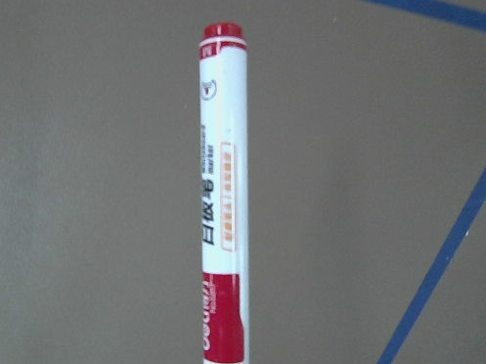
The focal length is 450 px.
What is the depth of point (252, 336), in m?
0.365
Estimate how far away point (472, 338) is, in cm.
32.8
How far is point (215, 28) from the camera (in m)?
0.129
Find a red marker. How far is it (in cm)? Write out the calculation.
Location: (222, 47)
Edges: (202, 223), (247, 222)
Size in the image = sqrt((247 - 202)^2 + (223 - 222)^2) = 45 px
Physical size ≈ 1.3 cm
Depth = focal length * physical size / size in the image = 450 * 1.3 / 45 = 13.0 cm
